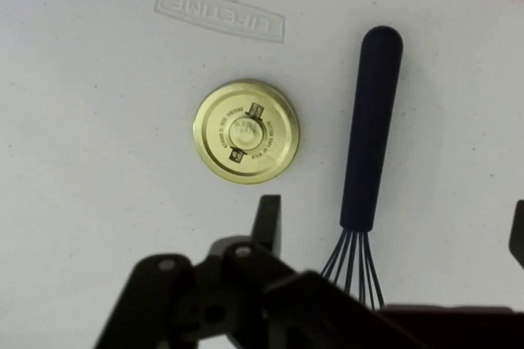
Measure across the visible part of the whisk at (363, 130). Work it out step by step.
Real size ~ 16.9 cm
Endpoints: (353, 282), (371, 29)
Size in pixels = sqrt((371 - 353)**2 + (282 - 29)**2) = 254 px
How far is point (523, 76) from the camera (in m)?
0.270
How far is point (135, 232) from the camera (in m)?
0.294
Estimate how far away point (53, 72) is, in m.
0.262
